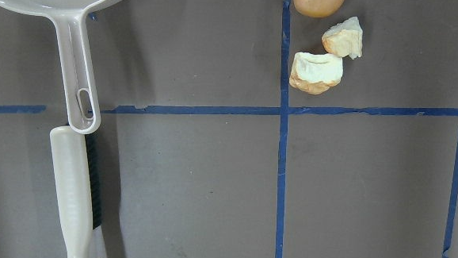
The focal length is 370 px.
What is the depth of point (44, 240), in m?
0.49
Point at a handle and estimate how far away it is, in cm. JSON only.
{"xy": [71, 26], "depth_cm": 37.4}
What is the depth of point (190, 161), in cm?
48.2
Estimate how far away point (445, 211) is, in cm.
50.9
